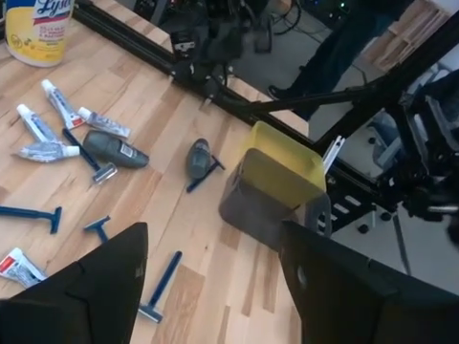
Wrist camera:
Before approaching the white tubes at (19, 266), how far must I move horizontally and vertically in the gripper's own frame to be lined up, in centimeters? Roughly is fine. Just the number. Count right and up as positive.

[-22, -18]

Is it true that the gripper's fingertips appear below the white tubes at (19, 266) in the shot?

no

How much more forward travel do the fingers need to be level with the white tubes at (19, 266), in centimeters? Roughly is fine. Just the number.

22

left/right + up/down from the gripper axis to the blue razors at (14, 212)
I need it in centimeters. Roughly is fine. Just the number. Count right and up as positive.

[-24, -13]

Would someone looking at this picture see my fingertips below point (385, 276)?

no

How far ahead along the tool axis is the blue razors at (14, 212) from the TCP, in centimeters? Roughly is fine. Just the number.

27

